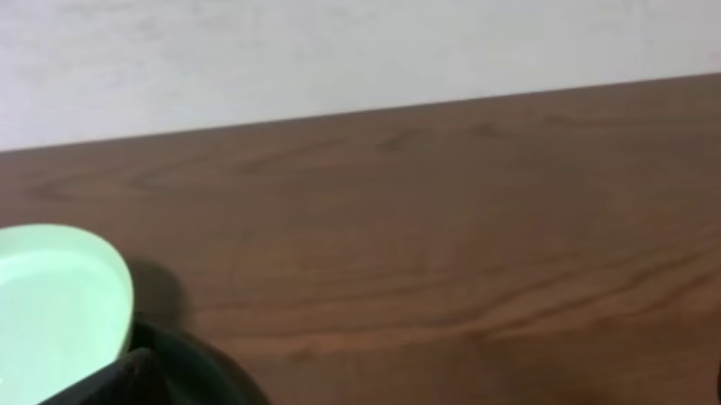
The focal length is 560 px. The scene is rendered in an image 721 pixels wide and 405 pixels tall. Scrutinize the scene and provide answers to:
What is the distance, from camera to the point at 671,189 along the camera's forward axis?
0.411 meters

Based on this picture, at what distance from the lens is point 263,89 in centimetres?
60.1

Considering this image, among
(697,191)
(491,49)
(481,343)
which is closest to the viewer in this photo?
(481,343)

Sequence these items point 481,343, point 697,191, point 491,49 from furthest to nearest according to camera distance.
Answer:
point 491,49 > point 697,191 > point 481,343

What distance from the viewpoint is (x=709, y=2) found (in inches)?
21.02

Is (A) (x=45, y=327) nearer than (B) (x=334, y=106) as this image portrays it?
Yes

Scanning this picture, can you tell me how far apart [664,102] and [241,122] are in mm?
445

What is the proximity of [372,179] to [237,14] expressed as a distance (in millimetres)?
219

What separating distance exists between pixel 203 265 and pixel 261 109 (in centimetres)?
23.9

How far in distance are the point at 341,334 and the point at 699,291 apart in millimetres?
218

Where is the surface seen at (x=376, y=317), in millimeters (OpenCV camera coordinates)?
(11, 71, 350)

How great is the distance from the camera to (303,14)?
55.7 cm

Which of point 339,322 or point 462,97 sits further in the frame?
point 462,97

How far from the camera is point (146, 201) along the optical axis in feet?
1.693

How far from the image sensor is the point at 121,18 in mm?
563

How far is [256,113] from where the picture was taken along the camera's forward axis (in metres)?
0.616

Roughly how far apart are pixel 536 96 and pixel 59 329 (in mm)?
479

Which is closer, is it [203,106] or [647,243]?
[647,243]

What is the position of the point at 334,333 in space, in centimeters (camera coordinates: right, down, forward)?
(-1.4, 7.8, 34.5)

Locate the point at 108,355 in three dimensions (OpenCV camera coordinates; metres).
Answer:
(-0.134, 0.082, 0.321)

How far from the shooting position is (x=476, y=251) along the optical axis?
0.386m

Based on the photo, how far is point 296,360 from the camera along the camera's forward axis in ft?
1.087

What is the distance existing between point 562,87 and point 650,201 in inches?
8.87
